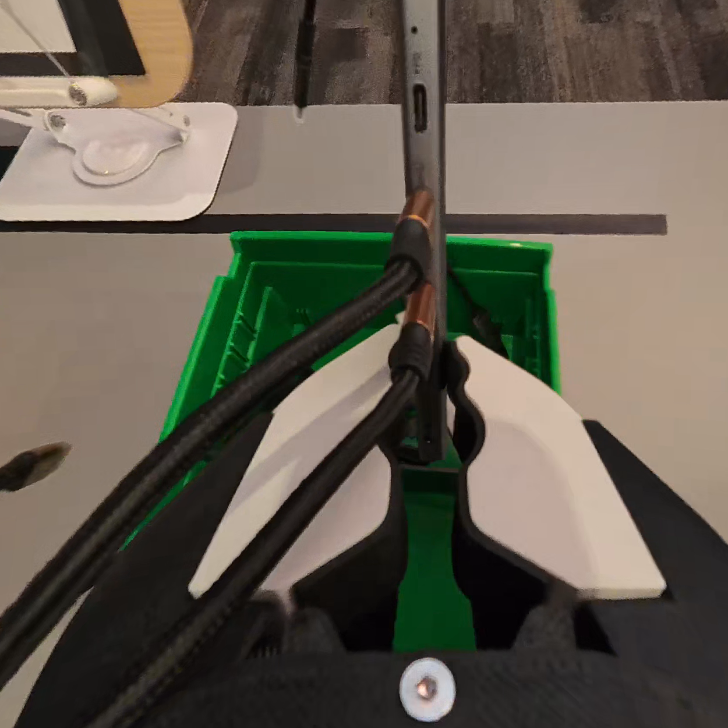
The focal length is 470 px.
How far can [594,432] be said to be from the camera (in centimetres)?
8.6

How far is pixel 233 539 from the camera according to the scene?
0.246 ft

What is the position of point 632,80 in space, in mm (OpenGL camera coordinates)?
(915, 962, -1451)

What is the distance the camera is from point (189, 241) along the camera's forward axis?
0.472 meters

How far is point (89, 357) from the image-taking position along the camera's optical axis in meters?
0.433

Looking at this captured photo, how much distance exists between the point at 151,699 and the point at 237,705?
0.011m

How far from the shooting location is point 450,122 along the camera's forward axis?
19.18 inches

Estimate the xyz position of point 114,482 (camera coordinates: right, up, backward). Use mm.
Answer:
(-177, -87, -380)

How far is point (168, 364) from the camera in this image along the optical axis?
41.6 centimetres

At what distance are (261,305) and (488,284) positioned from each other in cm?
16.6

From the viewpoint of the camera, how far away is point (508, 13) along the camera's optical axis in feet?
5.630

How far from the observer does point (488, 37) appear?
5.465ft

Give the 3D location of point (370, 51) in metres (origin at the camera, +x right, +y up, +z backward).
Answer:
(0.047, 1.152, -1.734)

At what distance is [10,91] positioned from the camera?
0.359m
